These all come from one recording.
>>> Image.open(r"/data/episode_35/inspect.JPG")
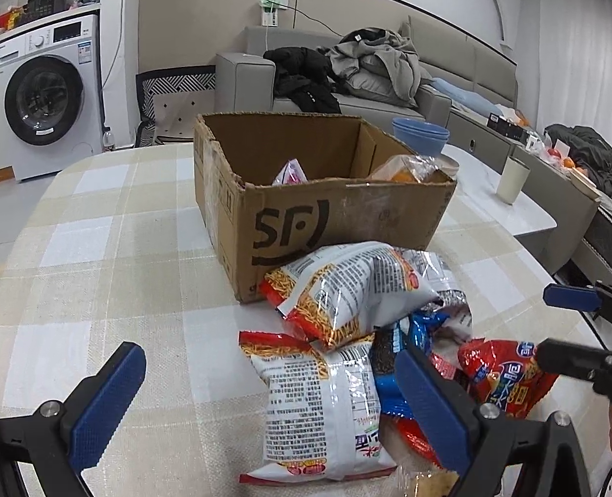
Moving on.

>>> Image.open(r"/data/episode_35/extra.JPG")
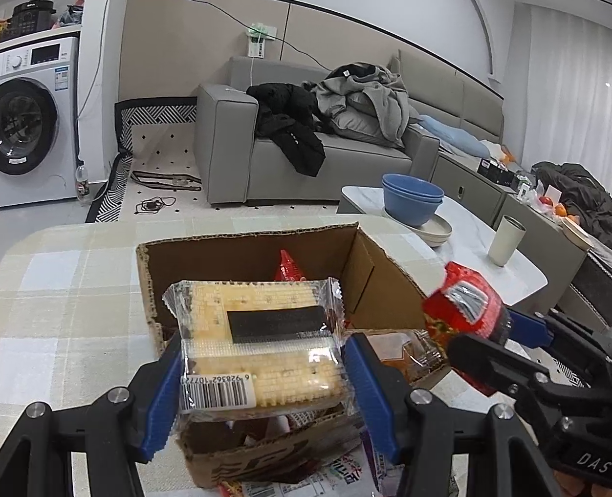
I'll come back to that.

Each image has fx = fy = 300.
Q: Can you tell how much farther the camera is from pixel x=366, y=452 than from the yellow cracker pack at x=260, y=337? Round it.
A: 8cm
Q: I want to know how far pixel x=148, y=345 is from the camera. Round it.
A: 31cm
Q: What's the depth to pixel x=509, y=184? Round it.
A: 165cm
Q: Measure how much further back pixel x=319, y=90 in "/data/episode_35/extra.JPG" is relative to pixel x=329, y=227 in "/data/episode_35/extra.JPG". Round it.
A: 211cm
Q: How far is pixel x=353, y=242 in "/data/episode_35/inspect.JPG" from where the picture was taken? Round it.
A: 30cm
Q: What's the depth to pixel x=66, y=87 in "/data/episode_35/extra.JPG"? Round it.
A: 116cm
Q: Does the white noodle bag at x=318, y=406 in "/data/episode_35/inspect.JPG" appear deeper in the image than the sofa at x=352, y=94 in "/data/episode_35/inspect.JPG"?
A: Nope
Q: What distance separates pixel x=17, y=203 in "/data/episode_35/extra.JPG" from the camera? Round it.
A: 136cm
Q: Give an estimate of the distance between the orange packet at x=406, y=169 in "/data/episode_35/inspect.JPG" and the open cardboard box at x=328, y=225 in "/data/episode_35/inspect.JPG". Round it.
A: 11cm
